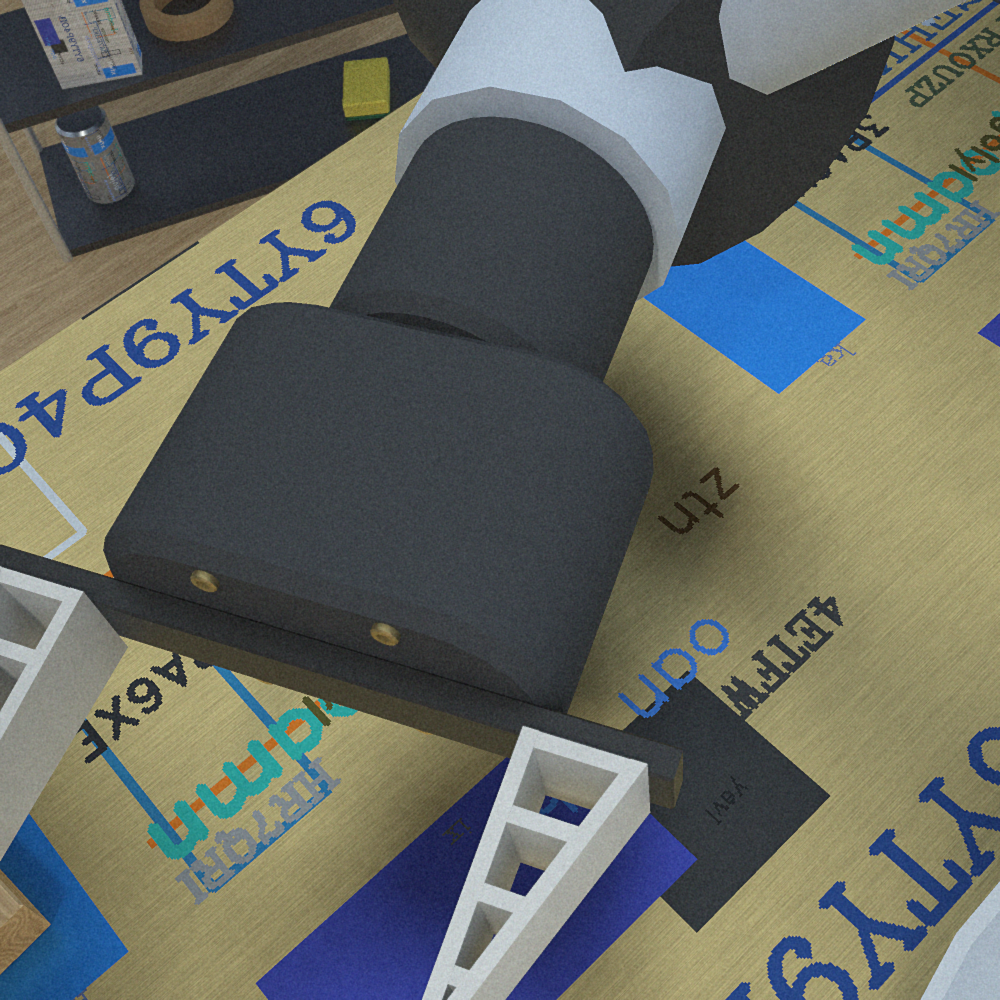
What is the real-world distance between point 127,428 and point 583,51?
0.671 ft

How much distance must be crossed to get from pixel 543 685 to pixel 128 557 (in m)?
0.076

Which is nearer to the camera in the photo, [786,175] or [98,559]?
[786,175]

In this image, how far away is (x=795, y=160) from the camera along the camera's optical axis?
316 millimetres

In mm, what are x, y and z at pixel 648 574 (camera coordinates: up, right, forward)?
(-21, 41, 355)

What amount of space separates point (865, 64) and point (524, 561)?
168 mm

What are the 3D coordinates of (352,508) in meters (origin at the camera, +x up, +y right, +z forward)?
(-0.001, -0.025, 0.216)

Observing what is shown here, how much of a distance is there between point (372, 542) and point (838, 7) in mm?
144

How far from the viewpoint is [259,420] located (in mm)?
228

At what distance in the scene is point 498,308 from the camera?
23.6 centimetres

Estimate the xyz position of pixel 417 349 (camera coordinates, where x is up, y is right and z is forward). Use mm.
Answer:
(27, -15, 233)

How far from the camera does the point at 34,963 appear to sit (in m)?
0.311

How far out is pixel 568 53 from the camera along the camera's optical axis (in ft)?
0.857

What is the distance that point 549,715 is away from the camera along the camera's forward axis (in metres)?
0.211

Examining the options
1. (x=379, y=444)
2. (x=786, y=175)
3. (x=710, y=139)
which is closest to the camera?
(x=379, y=444)

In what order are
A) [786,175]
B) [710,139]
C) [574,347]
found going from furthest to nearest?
[786,175] → [710,139] → [574,347]

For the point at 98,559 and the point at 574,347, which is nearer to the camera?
the point at 574,347

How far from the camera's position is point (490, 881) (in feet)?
0.649

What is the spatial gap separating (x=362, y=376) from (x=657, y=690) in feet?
0.471

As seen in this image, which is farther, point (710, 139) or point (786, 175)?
point (786, 175)

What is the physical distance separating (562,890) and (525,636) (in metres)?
0.040

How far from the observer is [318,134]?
1.760 meters

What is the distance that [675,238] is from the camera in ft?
0.901
